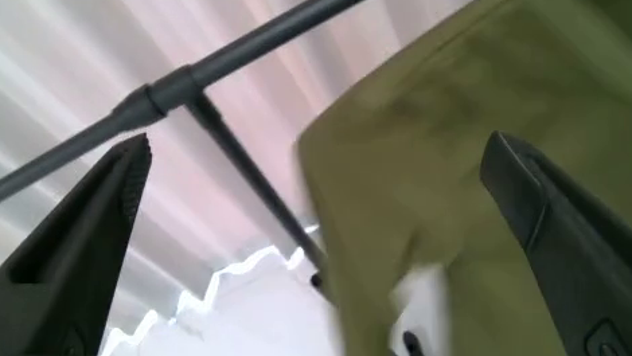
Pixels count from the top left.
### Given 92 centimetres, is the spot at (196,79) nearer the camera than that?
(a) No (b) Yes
b

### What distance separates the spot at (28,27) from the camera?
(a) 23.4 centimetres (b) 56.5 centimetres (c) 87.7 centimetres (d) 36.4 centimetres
c

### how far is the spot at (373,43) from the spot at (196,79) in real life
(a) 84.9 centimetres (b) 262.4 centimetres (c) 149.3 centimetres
a

